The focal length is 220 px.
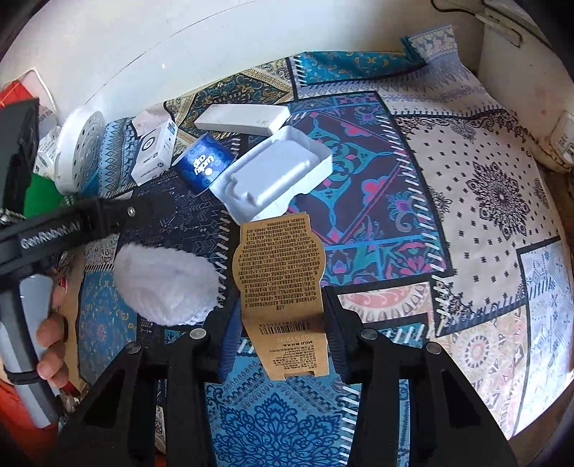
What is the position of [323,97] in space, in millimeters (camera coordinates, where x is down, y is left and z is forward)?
(-210, -64, 279)

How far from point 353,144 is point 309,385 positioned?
0.248 meters

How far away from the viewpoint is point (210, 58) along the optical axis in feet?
0.886

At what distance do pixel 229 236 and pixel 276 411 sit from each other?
0.571 ft

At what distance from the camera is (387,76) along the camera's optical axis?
263 mm

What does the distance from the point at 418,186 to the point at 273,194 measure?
0.482 ft

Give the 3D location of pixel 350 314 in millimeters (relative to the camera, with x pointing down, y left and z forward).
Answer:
(33, -30, 89)

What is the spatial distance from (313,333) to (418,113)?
0.996 ft

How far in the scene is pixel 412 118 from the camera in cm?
22.5

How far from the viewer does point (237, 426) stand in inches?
5.69

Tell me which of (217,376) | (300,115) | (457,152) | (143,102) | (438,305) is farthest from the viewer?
(143,102)

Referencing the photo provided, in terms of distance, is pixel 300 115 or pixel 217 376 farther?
pixel 300 115

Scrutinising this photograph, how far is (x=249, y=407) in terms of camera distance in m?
0.151

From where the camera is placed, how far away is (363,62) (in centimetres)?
24.3

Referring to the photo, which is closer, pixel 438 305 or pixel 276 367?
pixel 276 367

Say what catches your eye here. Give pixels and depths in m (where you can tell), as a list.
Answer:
- white foam net (167, 284)
- white perforated disc (77, 151)
- blue paper cup (204, 161): 0.210 m
- brown card label (283, 284): 0.105 m
- blue-and-white box (154, 151): 0.288 m
- long white box (244, 118): 0.274 m

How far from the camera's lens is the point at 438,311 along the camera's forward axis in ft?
0.464

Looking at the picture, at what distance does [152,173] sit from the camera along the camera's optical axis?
30.1cm
